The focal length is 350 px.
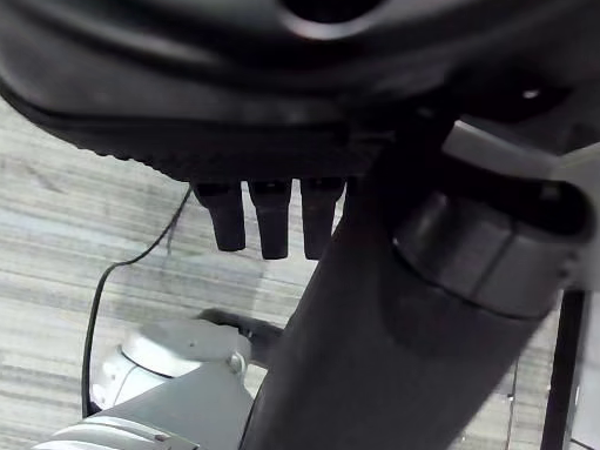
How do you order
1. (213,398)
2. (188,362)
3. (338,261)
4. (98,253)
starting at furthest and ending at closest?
(98,253), (188,362), (213,398), (338,261)

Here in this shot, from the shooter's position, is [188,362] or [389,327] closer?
[389,327]

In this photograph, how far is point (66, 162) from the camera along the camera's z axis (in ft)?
2.070

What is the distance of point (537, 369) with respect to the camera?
2.401 feet

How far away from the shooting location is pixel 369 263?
0.063m

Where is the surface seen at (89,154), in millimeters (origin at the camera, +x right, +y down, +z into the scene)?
(-364, -122, 638)

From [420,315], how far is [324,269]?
2.4 centimetres

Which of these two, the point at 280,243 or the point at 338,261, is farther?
the point at 280,243

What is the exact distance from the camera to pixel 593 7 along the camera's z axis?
41mm

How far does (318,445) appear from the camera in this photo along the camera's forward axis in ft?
0.259

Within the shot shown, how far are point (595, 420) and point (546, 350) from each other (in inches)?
5.99

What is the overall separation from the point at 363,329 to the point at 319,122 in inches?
1.50

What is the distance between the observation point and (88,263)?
627mm

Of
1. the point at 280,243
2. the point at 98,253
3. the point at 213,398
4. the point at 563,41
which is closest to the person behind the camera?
the point at 563,41

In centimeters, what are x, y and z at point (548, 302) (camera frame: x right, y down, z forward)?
(4.2, 1.3, 5.9)

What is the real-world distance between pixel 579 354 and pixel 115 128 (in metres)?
0.875

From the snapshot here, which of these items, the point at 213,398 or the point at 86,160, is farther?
the point at 86,160

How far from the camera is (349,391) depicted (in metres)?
0.069

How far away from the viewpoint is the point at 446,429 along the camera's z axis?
0.230 ft

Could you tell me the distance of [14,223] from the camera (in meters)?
0.615

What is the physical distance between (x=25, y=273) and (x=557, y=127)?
757 mm

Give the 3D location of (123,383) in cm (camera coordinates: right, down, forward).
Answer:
(-16.4, 14.9, 33.5)

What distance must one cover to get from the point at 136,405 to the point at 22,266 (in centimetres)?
52.6
